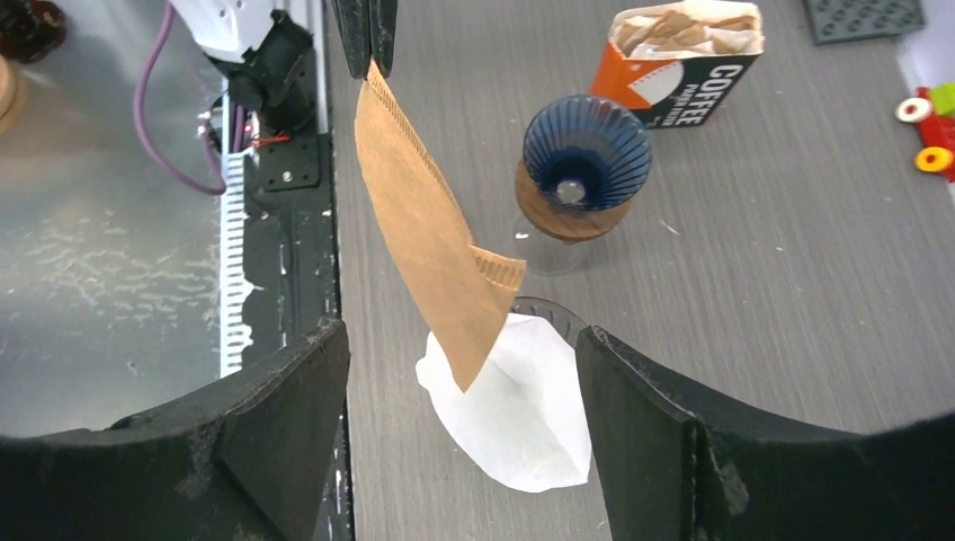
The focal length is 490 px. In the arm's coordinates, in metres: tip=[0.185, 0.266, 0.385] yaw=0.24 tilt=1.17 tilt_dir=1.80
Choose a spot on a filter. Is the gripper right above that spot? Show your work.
Filter: pixel (585, 138)
Spot straight below the gripper: (461, 342)
Error right in the picture ≈ 0.099 m
Error up in the picture ≈ 0.196 m
Picture right, in the arm's axes = (cos(yaw), sin(yaw)) = (cos(0.24), sin(0.24)) = (0.971, 0.238)
Picture up, in the arm's axes = (-sin(yaw), cos(yaw)) = (-0.238, 0.971)
Move = error right × picture right + error up × picture up = 0.099 × (0.971, 0.238) + 0.196 × (-0.238, 0.971) = (0.049, 0.214) m
Target = tip + move = (0.185, 0.266) + (0.049, 0.214) = (0.234, 0.480) m
Distance to move = √(0.049² + 0.214²) = 0.220 m
Lined up (within 0.02 m)? 0.220 ≥ 0.02, so no
